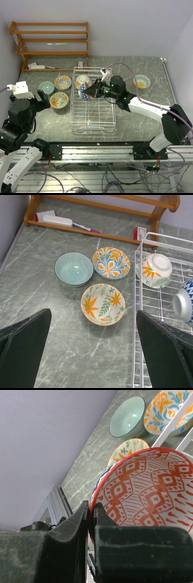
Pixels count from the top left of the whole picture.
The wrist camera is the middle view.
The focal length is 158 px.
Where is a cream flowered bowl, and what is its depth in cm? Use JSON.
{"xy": [103, 304], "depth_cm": 46.7}
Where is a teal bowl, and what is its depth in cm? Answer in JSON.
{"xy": [73, 269], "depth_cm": 48.0}
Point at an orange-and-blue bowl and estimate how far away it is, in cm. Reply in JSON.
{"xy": [111, 262], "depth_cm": 53.5}
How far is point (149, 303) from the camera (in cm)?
50.3
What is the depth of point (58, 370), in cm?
38.4
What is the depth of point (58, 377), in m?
0.379
